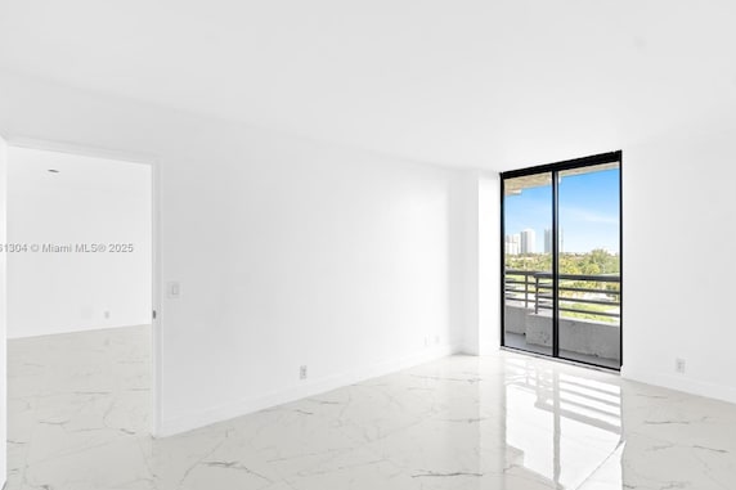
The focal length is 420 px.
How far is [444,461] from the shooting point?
8.82 feet

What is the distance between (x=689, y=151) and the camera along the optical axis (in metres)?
3.86

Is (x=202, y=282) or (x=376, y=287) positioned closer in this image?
(x=202, y=282)

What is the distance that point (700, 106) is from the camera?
300 centimetres

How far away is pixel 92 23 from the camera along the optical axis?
1987mm

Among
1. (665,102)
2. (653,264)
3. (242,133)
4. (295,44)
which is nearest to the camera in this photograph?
(295,44)

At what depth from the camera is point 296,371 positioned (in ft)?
12.5

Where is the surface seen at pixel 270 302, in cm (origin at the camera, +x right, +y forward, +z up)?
(-83, 367, -50)

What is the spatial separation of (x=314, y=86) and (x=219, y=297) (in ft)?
5.80

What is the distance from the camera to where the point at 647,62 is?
2.30 meters

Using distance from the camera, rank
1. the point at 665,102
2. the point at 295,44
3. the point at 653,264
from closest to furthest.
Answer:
the point at 295,44 → the point at 665,102 → the point at 653,264

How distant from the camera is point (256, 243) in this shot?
3.57 metres

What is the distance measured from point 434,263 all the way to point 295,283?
6.56 ft

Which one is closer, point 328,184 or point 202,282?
point 202,282

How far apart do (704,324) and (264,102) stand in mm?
4247

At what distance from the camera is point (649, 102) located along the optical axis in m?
2.92

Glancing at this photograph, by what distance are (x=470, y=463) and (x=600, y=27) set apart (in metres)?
2.53

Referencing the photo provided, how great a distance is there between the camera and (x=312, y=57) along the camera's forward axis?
7.55ft

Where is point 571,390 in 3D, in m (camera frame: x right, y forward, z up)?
(1.95, 3.98, -1.39)

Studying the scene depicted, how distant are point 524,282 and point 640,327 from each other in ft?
5.44

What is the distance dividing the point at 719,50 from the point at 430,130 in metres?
1.96

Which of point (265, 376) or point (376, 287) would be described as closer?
point (265, 376)

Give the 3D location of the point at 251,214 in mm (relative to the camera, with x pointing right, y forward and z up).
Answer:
(-963, 3538, 254)
